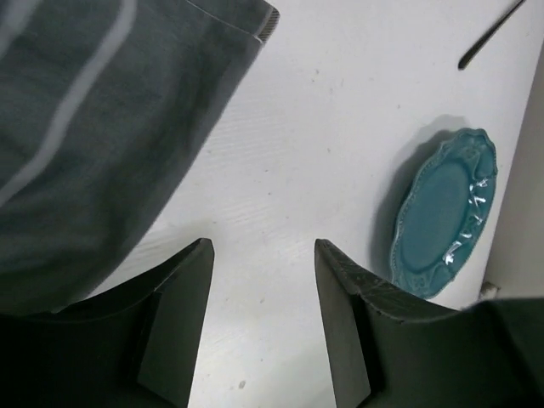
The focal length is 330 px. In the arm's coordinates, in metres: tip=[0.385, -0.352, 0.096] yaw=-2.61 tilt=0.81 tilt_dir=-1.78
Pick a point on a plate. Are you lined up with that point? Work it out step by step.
Plate: at (446, 206)
Spot straight below the gripper: (198, 205)
Offset right in the picture: about 0.307 m
Offset up in the picture: about -0.061 m
Picture right, in the arm's axes = (cos(yaw), sin(yaw)) = (cos(-2.61), sin(-2.61)) = (-0.862, -0.507)
Picture up, in the arm's axes = (-sin(yaw), cos(yaw)) = (0.507, -0.862)
Move = offset right * picture right + offset up * picture up = 0.307 * (-0.862, -0.507) + (-0.061) * (0.507, -0.862) = (-0.296, -0.103) m
Target = tip + move = (0.385, -0.352) + (-0.296, -0.103) = (0.089, -0.455) m
Length of the move = sqrt((-0.296)^2 + (-0.103)^2) = 0.313 m
Lined up (within 0.02 m)? 0.313 >= 0.02, so no
